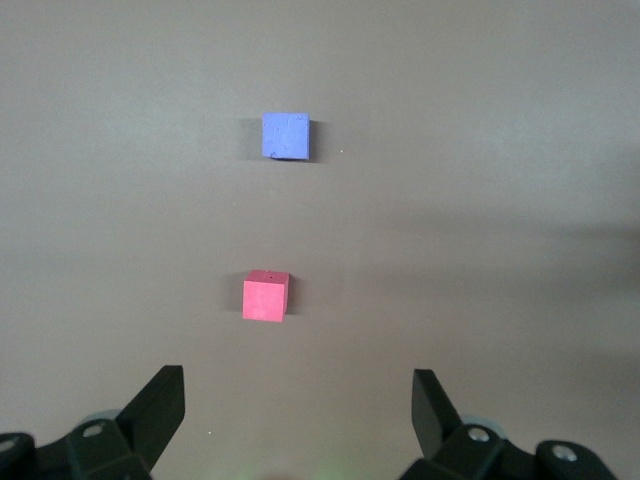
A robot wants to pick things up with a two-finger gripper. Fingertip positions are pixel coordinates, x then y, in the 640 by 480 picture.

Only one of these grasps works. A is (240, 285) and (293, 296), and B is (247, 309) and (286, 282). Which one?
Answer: A

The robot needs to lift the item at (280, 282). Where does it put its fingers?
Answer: [[240, 292], [292, 296]]

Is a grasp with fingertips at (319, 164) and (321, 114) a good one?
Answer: No

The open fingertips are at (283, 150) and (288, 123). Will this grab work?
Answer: No

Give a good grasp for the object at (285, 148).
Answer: [[259, 137], [315, 138]]

